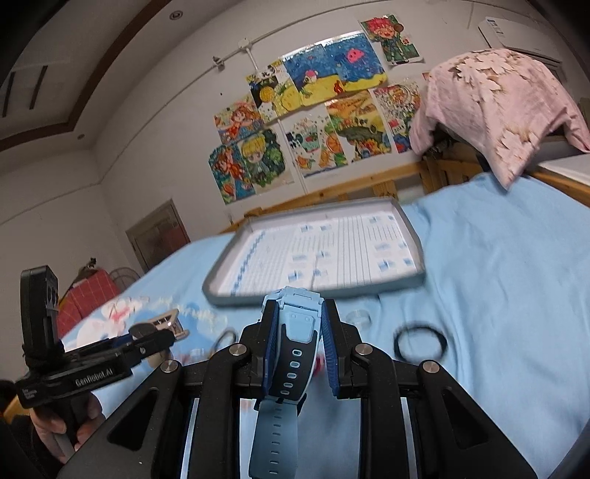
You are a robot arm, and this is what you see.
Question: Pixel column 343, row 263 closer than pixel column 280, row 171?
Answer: Yes

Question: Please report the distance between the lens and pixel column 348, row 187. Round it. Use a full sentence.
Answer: Seen from the camera, pixel column 348, row 187 lies at a depth of 1.13 metres.

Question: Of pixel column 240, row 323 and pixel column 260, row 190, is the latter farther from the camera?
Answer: Yes

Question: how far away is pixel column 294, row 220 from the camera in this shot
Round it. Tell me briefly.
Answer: Pixel column 294, row 220 sits 0.51 metres from the camera.

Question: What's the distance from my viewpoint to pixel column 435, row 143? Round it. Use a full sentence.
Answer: Along the camera's viewing axis, pixel column 435, row 143 is 0.70 metres out.

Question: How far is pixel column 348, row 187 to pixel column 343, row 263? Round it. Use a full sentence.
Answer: The direct distance between pixel column 348, row 187 and pixel column 343, row 263 works out to 0.86 metres.

